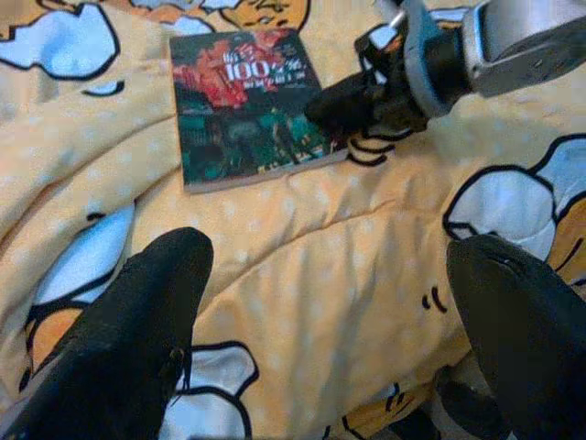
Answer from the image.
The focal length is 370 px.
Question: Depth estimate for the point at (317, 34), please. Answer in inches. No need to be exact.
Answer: 15

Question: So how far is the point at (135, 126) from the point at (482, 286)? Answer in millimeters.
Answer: 282

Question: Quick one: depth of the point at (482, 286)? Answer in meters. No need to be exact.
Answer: 0.09

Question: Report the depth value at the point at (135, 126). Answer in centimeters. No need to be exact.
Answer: 29

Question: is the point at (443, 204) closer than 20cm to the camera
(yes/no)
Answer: no

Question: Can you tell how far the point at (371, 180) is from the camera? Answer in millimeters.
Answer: 290

